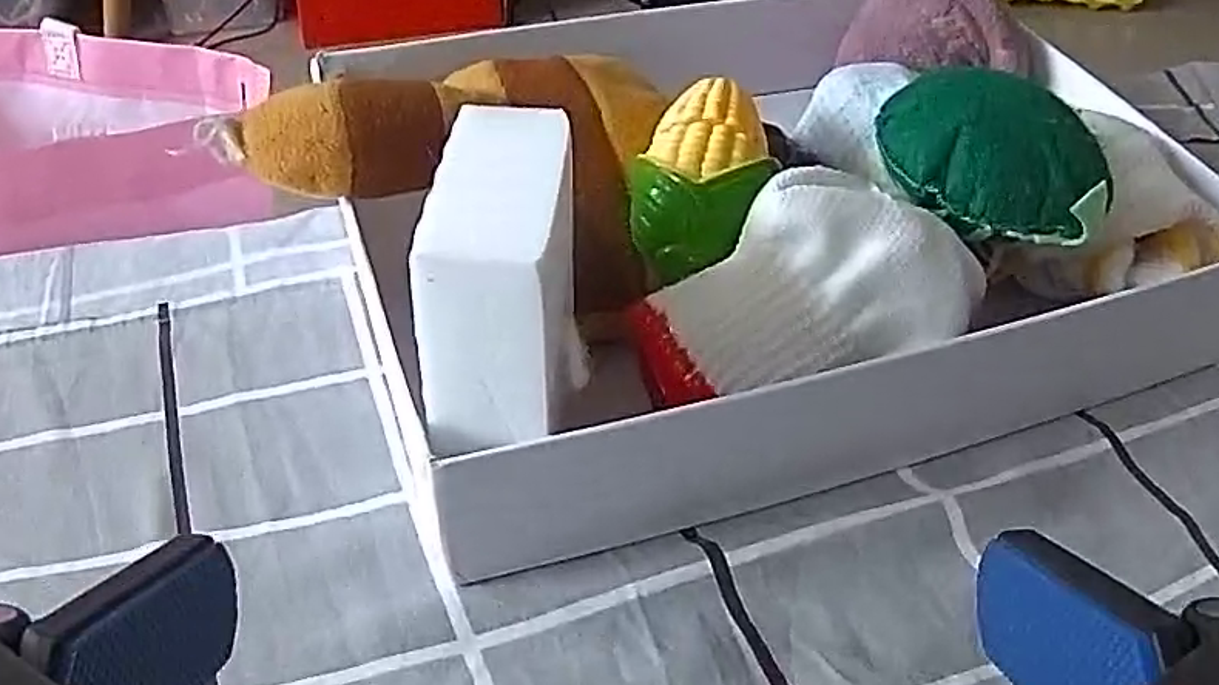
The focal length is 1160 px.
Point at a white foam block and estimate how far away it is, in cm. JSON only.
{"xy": [491, 273], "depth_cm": 22.9}
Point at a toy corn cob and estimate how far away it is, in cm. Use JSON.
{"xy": [693, 167], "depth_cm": 30.0}
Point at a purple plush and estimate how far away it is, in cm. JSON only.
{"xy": [934, 14], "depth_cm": 39.8}
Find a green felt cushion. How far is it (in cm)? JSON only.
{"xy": [988, 150], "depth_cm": 28.5}
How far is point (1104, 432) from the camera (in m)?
0.308
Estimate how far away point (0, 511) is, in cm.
28.7
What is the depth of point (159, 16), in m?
1.076
